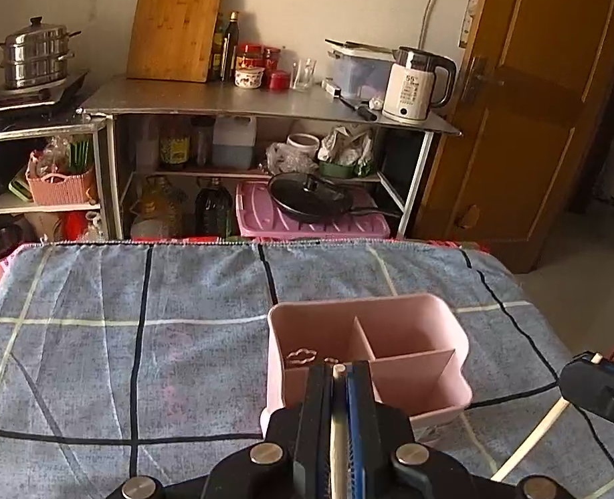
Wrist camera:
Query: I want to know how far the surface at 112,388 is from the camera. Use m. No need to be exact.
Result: 0.36 meters or so.
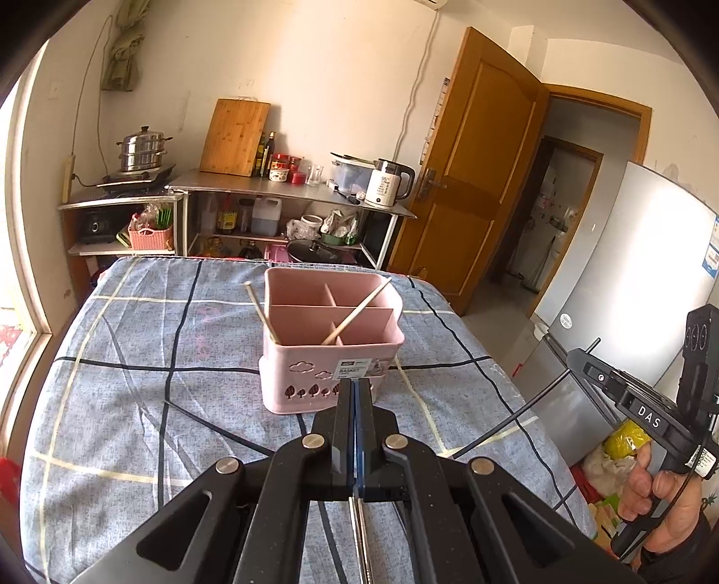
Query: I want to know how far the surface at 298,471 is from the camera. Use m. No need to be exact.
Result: 0.06 meters or so.
